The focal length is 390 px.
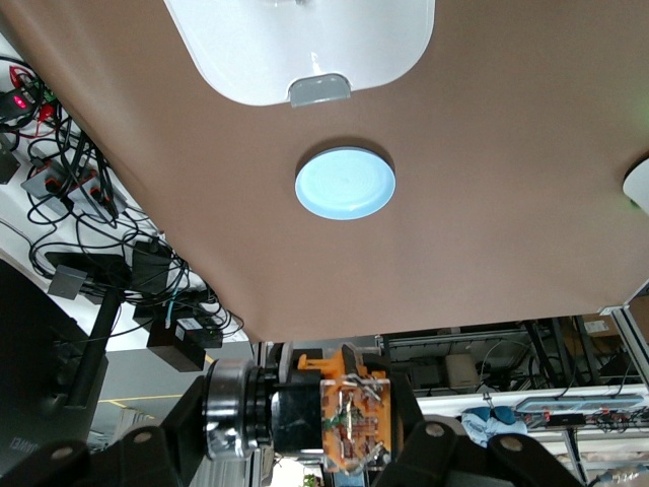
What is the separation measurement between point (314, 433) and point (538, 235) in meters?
0.934

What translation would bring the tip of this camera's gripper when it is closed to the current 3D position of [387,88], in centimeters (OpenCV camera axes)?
(10.3, -29.7, 43.0)

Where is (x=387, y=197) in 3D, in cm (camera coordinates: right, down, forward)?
(12.0, -9.4, 77.4)

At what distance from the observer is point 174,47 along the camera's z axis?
1.766 feet

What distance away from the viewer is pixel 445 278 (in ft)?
3.503

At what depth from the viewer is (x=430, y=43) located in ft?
1.767

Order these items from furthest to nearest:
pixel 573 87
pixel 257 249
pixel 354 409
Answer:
pixel 257 249 → pixel 573 87 → pixel 354 409

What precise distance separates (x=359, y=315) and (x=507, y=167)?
672 millimetres

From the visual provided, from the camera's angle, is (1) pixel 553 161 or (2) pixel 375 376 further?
(1) pixel 553 161

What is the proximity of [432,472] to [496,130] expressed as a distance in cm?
67.9

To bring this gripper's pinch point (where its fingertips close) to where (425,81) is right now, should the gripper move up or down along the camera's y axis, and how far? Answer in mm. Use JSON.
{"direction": "up", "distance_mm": 305}

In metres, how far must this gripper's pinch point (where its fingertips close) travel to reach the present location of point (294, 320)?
1.121

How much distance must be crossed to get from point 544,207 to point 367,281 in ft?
1.518

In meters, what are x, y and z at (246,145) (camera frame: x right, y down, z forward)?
(-0.139, -0.173, 0.681)

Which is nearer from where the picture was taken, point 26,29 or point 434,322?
point 26,29

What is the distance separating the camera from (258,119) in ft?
2.088

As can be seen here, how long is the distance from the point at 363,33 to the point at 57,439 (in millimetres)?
1026

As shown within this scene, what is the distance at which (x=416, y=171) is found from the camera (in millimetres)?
738

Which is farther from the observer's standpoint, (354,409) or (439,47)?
(439,47)

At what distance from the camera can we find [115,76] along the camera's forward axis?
57.1 centimetres

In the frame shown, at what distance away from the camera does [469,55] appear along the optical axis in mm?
553

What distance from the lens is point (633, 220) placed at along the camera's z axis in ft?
2.866

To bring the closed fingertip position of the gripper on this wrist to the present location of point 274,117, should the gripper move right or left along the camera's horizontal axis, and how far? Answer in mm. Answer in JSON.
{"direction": "left", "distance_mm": 74}

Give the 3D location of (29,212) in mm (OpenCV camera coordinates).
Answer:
(-570, -62, 746)

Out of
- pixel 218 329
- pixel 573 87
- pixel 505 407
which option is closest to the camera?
pixel 573 87

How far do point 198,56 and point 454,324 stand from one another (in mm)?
1174

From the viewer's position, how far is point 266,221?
33.65 inches
